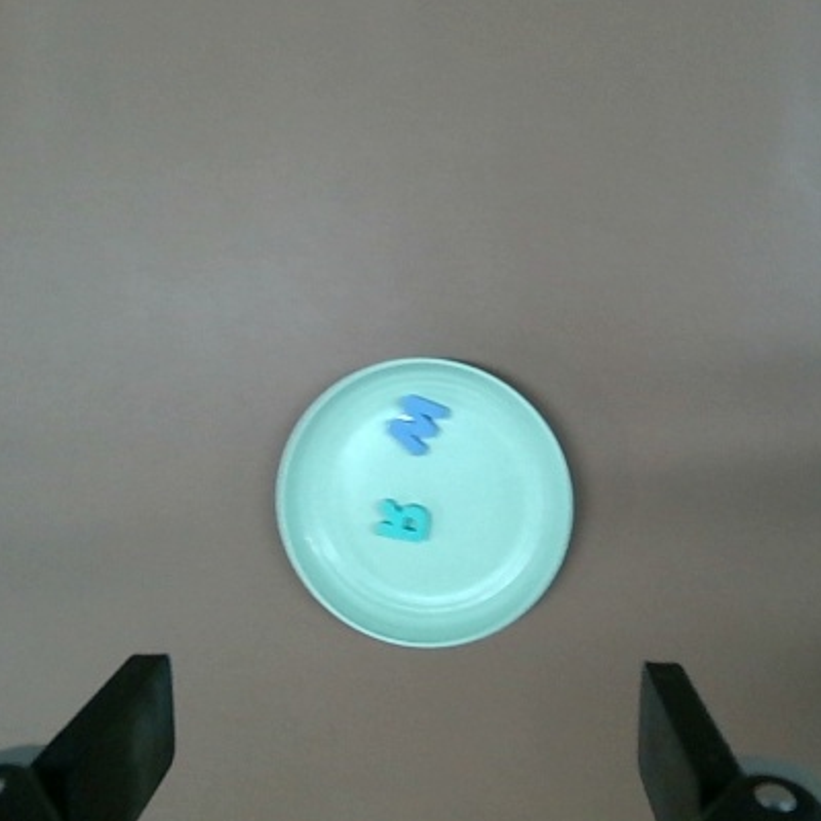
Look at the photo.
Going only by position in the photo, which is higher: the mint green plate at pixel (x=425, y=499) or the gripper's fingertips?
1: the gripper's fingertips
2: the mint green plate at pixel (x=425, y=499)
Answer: 2
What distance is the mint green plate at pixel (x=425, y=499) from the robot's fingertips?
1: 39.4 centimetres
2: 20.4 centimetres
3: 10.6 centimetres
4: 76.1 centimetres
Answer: 1
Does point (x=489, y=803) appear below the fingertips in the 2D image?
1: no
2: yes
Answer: 2
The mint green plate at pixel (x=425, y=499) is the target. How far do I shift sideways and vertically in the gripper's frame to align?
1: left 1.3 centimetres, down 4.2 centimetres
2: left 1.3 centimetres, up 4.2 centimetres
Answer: 1
